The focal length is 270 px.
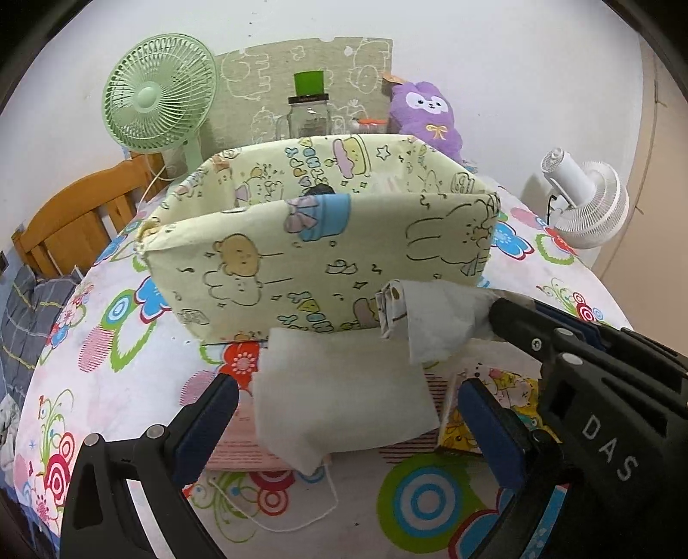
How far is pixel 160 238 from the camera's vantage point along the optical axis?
99mm

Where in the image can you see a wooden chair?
(81, 215)

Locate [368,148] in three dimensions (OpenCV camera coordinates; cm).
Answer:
(2.1, -14.2, 21.8)

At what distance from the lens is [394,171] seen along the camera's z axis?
23.3 cm

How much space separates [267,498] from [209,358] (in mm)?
104

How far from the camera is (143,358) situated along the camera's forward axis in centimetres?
16.5

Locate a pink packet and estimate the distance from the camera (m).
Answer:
[241, 446], 0.117 m

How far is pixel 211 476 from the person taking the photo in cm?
11.0

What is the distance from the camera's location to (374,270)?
13.5 centimetres

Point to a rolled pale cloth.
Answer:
(430, 317)

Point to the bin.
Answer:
(326,258)

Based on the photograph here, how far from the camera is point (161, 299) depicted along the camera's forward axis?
0.692 ft

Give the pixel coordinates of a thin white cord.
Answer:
(288, 530)

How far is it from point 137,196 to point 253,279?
2.298 feet

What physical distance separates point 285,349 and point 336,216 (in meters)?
0.079

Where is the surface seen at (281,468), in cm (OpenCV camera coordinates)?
(-3.3, 8.6, 11.3)

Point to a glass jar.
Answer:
(309, 116)

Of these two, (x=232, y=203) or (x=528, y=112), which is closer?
(x=232, y=203)

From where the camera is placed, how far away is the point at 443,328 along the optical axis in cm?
10.7

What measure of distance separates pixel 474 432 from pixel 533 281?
195mm

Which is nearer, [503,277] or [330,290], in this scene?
[330,290]

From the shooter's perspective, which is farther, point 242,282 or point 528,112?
point 528,112

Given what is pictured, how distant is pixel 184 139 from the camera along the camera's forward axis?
315 mm
